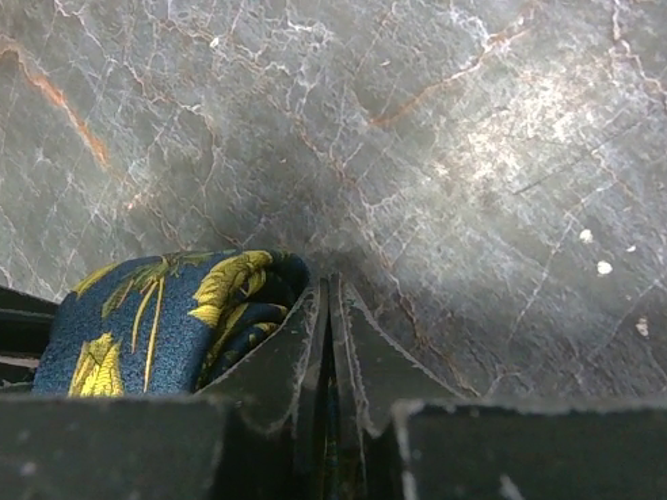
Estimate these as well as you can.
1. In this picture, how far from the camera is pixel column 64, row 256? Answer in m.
That's 0.224 m.
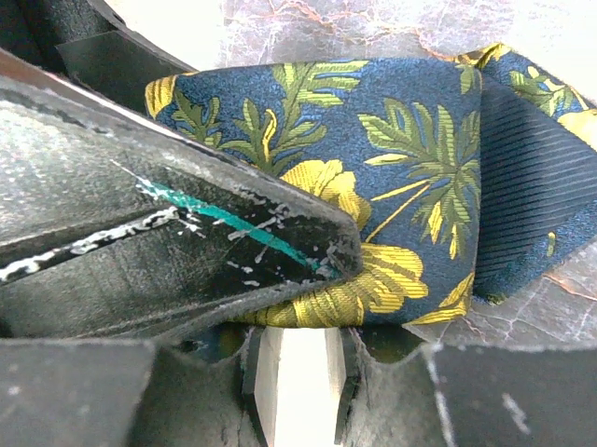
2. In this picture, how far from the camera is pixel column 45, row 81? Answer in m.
That's 0.060 m.
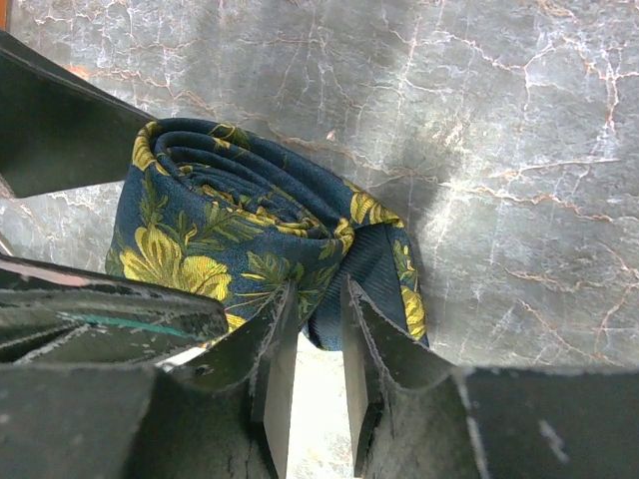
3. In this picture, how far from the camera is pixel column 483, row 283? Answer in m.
That's 0.155 m.
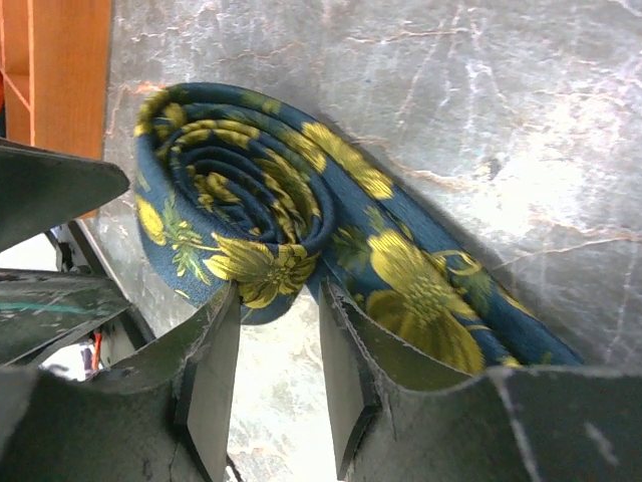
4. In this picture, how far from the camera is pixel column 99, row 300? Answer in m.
That's 0.130 m.
